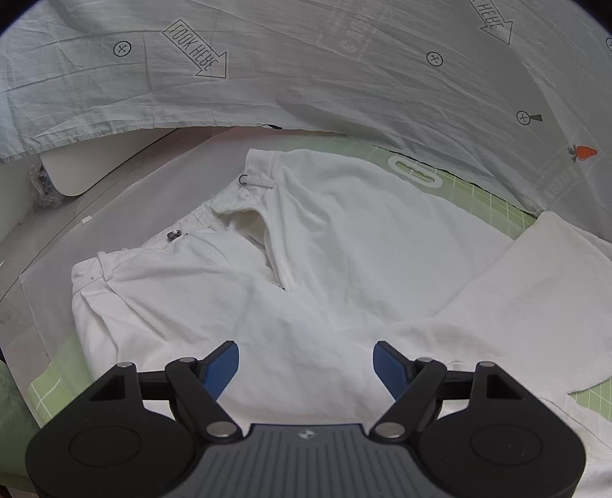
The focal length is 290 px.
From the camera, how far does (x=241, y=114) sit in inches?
17.19

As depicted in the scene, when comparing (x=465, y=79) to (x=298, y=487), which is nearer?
(x=298, y=487)

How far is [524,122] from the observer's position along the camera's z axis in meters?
0.330

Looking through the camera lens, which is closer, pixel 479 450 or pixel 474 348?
pixel 479 450

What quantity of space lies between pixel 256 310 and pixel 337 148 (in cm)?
34.6

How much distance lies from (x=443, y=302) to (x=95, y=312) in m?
0.332

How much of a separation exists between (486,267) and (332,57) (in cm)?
41.0

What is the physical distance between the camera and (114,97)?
321 millimetres

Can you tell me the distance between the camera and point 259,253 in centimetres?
29.1

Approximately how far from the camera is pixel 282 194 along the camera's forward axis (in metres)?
0.322

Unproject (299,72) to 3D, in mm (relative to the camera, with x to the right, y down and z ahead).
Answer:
(-11, -349, 404)

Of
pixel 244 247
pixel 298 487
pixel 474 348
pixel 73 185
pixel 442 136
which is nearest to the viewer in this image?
pixel 298 487

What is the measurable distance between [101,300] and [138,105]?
1.175 feet

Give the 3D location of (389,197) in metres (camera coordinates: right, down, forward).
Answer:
(0.114, -0.108, 0.373)

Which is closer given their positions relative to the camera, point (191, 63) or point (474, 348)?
point (474, 348)

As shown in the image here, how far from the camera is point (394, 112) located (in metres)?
0.434

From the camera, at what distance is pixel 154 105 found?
373 millimetres

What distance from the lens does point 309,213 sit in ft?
1.084

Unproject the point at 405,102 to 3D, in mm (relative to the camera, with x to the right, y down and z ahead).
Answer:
(174, -303, 416)

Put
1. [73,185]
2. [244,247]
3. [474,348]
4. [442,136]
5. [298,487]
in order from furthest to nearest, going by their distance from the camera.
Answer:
[442,136], [73,185], [244,247], [474,348], [298,487]

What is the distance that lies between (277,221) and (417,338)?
0.182m

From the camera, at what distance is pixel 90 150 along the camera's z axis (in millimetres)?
336

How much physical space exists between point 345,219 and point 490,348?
0.709ft
